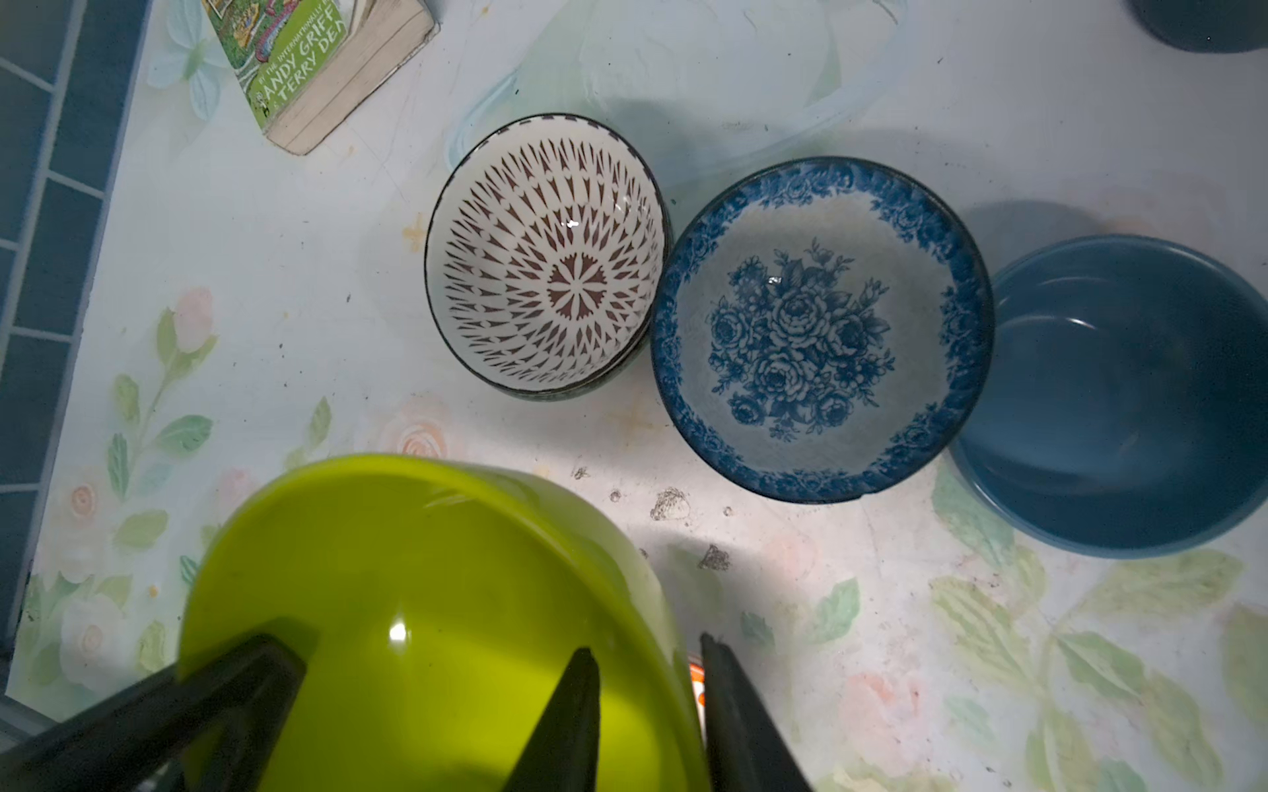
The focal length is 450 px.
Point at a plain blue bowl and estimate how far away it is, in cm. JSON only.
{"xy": [1111, 443], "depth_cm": 19.8}
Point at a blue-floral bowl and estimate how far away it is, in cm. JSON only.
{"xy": [825, 315], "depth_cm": 19.9}
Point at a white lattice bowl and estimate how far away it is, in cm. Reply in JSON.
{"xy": [548, 232], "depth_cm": 23.7}
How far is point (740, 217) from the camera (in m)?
0.177
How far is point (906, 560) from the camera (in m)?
0.221
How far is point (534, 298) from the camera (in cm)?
24.1
